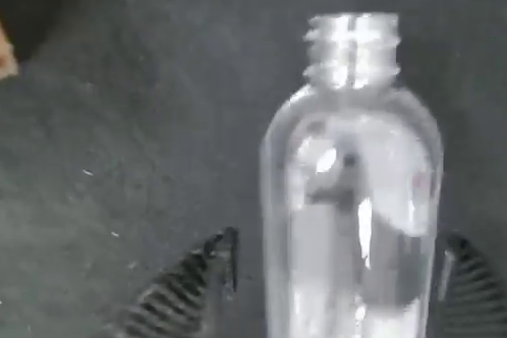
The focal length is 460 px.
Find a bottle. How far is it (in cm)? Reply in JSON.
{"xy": [352, 147], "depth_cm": 11.8}
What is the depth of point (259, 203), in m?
0.138
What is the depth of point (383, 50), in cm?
11.8
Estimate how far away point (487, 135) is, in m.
0.129
